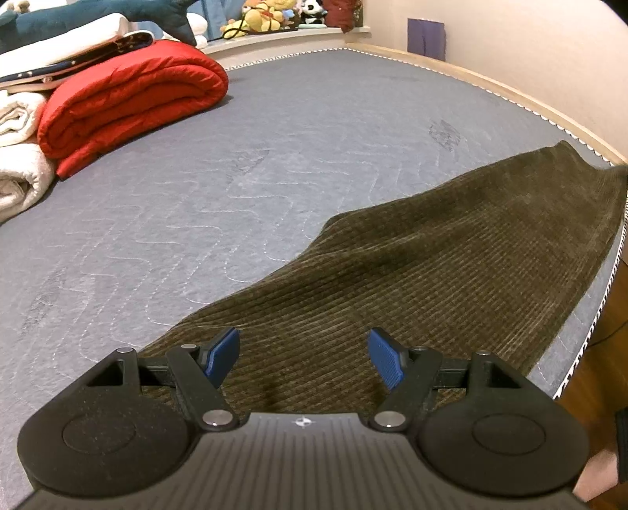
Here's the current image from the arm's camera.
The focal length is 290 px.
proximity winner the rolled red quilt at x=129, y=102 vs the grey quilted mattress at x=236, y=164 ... The grey quilted mattress
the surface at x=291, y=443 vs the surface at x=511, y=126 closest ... The surface at x=291, y=443
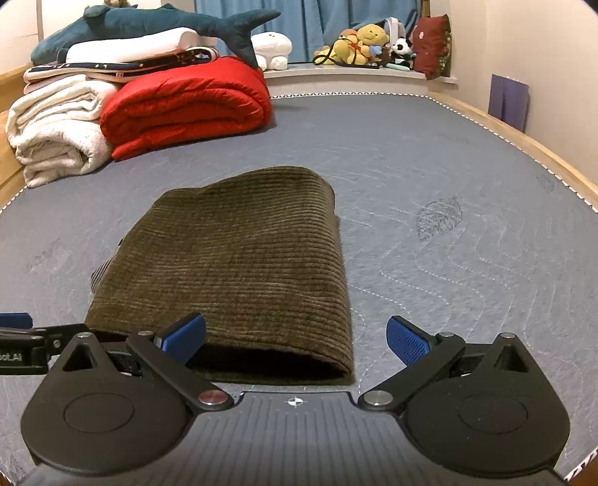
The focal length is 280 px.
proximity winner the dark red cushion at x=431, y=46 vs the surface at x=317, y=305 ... The surface at x=317, y=305
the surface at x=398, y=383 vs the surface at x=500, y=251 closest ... The surface at x=398, y=383
